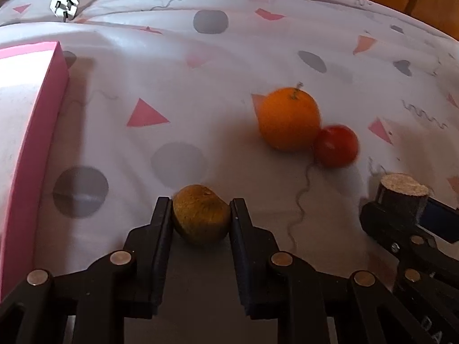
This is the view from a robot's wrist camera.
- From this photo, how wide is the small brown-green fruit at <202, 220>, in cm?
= 2.3
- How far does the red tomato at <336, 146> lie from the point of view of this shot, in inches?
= 5.8
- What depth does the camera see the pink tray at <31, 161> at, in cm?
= 11.4
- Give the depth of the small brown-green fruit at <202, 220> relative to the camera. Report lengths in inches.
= 4.1
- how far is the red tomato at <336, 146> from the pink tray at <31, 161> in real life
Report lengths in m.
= 0.164
